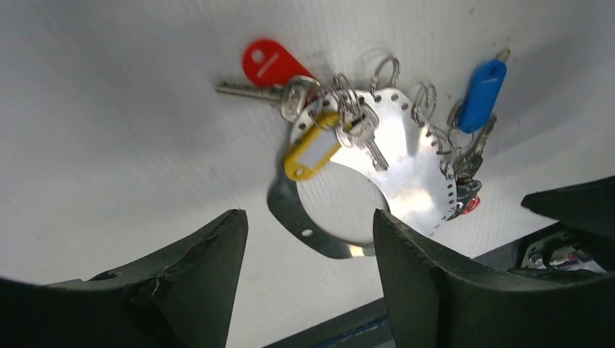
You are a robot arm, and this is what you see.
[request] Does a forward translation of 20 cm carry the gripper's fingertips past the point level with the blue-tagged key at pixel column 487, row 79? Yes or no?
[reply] yes
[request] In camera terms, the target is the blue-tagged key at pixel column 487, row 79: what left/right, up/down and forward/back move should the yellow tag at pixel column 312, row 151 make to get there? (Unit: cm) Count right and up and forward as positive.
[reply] [+10.5, +4.4, +0.4]
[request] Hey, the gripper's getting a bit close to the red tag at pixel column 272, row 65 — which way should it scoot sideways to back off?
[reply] right
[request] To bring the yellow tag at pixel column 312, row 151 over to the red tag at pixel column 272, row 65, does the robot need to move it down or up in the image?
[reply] up
